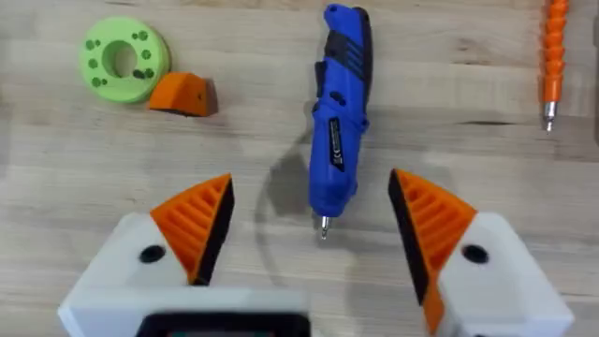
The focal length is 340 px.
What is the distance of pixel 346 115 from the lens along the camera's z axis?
0.321 metres

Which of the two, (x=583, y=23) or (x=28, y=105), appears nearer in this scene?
(x=583, y=23)

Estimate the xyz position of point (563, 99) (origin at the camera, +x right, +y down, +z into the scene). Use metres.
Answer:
(0.266, -0.065, 0.349)

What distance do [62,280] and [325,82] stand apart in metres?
0.372

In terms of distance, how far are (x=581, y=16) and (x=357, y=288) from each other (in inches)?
14.26

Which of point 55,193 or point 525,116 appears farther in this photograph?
point 55,193

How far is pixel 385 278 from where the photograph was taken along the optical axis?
1.213ft

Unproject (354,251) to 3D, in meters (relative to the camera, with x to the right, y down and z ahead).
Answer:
(0.055, 0.095, 0.370)

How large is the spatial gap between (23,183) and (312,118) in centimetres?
33.4

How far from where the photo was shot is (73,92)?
377 mm

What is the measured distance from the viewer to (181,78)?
1.003 feet

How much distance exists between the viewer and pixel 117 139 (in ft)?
1.240

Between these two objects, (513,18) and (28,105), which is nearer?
(513,18)

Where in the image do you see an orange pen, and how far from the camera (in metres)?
(554, 56), 0.336 metres

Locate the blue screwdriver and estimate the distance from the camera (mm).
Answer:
(339, 111), 321 mm

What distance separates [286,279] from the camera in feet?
1.235

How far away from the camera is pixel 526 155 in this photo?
13.94 inches

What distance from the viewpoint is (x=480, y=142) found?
0.356 m

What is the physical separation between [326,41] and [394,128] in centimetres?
11.3
